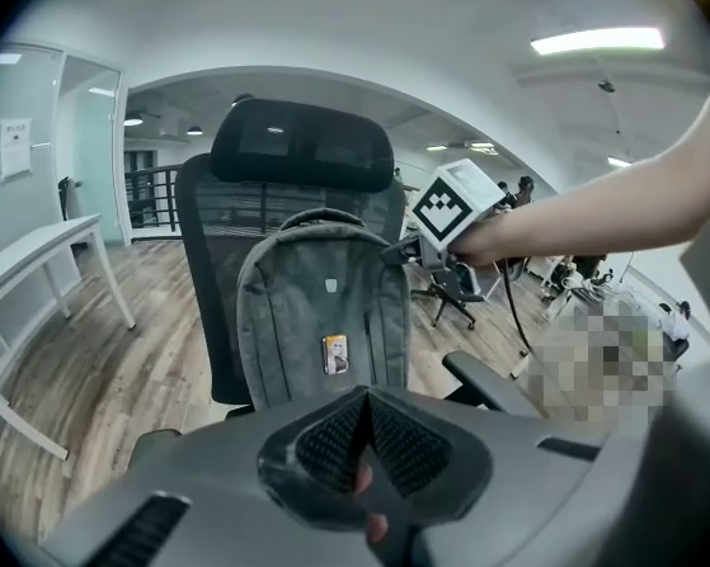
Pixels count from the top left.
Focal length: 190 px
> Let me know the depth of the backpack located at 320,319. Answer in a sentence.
The distance between the lens and the backpack located at 320,319 is 32.1cm.
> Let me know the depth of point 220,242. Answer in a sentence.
The distance between the lens and point 220,242 is 32.9cm.
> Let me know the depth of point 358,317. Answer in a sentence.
The distance between the lens and point 358,317 is 34.8cm.
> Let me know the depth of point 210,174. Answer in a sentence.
The distance between the lens and point 210,174 is 29.1cm.
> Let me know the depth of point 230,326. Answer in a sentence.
The distance between the lens and point 230,326 is 36.5cm.
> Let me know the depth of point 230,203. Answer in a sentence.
The distance between the lens and point 230,203 is 32.0cm.
